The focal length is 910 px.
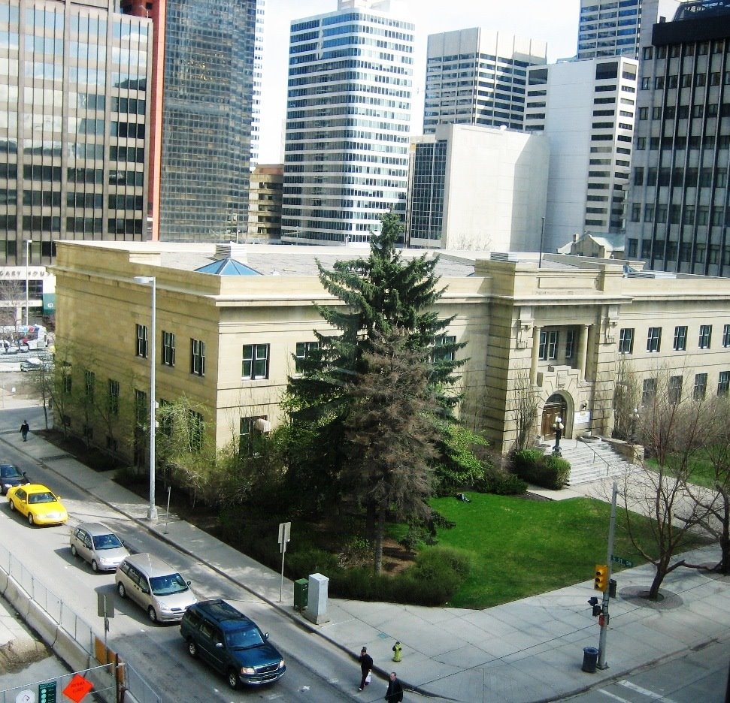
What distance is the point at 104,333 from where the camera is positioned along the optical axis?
47.9 meters

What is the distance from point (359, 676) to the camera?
24953 millimetres

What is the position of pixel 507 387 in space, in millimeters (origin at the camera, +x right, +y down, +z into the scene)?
(7341, 1884, 47062)

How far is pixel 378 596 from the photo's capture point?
1185 inches

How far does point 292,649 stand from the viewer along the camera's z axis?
1041 inches

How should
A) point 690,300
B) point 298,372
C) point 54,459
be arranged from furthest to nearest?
point 690,300
point 54,459
point 298,372

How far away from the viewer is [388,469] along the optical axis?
30.3m

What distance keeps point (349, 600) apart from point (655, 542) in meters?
14.3

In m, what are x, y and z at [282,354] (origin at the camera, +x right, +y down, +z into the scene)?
(-3.71, 0.12, 40.91)

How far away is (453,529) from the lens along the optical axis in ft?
122

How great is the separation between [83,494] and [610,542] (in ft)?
79.9

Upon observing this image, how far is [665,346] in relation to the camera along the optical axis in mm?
55938

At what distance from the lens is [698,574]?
34.8 m

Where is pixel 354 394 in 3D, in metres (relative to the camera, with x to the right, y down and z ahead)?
(-0.36, 1.48, 31.20)

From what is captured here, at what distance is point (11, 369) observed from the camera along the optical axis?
251 feet

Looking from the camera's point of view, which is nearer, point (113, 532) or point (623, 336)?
point (113, 532)

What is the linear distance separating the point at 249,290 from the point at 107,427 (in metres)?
13.4

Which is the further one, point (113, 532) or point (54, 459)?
point (54, 459)

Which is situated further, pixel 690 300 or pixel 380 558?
pixel 690 300

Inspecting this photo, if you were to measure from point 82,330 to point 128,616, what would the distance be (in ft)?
83.5

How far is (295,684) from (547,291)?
29.0 metres

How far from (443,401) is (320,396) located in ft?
15.4

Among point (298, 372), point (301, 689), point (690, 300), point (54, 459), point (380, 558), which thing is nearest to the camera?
point (301, 689)
